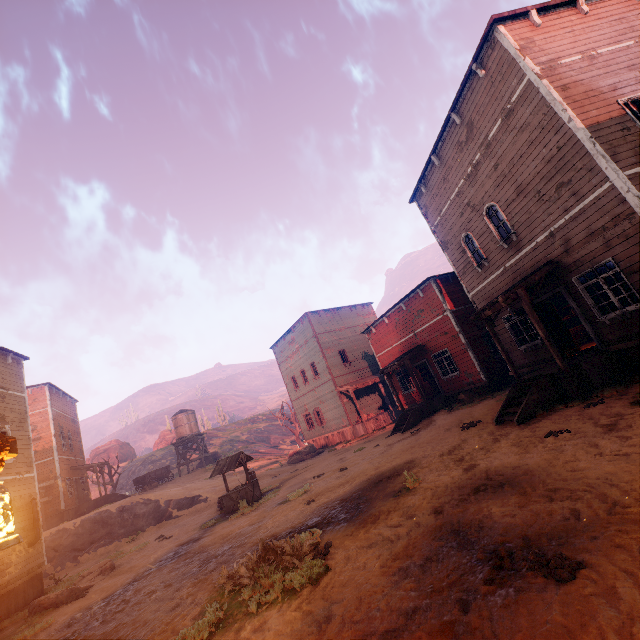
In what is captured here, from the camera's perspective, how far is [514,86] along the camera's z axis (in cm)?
990

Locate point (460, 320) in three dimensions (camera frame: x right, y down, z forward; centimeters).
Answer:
(762, 3, 1736)

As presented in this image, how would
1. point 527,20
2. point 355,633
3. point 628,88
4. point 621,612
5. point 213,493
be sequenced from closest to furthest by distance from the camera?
point 621,612 < point 355,633 < point 628,88 < point 527,20 < point 213,493

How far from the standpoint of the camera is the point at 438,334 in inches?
721

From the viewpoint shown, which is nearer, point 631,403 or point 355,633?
point 355,633

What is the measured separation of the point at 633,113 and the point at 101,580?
1111 inches

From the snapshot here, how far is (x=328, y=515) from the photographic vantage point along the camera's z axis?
834cm

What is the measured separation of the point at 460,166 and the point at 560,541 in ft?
43.9

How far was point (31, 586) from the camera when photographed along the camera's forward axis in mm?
13438

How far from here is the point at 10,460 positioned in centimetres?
1416

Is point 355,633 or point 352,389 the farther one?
point 352,389

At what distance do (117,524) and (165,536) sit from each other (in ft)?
25.2

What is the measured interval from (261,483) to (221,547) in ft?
39.4

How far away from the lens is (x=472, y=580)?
150 inches

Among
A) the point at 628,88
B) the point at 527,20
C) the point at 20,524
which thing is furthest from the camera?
the point at 20,524

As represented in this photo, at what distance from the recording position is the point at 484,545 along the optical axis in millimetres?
4383

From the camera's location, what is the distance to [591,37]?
9773 mm

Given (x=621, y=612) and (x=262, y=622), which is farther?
(x=262, y=622)

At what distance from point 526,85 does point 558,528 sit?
11514 mm

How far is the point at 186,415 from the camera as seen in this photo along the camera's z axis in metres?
35.3

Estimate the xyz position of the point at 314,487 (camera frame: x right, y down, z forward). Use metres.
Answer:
(-0.21, 6.46, 12.34)

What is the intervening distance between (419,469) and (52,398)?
31.9m

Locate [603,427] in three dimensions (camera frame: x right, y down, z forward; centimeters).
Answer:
(589, 223, 665)
